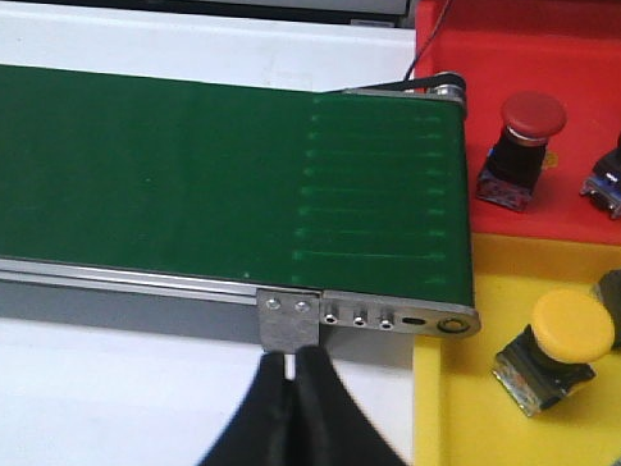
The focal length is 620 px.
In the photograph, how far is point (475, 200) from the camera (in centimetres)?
43.7

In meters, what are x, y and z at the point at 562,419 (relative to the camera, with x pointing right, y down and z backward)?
(0.137, 0.101, -0.348)

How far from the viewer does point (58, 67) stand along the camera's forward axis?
1.737 ft

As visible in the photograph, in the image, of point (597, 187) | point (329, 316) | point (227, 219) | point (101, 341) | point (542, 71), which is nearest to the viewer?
point (329, 316)

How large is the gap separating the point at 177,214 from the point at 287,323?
86 millimetres

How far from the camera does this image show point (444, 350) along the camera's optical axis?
0.368 m

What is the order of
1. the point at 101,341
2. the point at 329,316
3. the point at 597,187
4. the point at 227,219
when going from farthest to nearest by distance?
1. the point at 597,187
2. the point at 101,341
3. the point at 227,219
4. the point at 329,316

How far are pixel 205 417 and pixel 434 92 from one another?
246mm

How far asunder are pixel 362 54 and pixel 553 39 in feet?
0.521

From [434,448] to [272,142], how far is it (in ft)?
0.635

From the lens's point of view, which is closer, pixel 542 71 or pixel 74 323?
pixel 74 323

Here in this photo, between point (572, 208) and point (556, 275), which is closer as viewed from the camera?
point (556, 275)

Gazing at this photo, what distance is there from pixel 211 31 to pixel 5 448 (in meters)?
0.374

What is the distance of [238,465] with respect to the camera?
3.02 inches

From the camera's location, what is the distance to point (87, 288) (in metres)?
0.336

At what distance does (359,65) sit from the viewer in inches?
20.78

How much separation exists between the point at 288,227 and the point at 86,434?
0.160 meters

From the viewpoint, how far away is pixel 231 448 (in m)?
0.081

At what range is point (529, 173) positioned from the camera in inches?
15.97

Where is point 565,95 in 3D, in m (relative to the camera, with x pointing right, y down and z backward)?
(0.201, -0.108, -0.502)

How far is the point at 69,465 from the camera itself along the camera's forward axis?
336 mm

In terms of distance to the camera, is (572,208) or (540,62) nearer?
(572,208)

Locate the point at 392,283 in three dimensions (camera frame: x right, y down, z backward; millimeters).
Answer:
(42, 26, -320)
